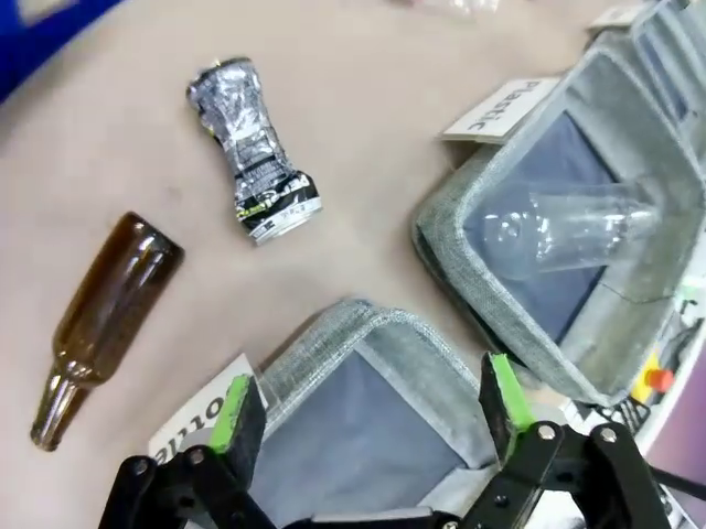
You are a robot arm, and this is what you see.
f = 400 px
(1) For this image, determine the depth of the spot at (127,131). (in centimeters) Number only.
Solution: 26.9
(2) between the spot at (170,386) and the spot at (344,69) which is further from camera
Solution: spot at (344,69)
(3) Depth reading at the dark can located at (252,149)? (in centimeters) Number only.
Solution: 26.0
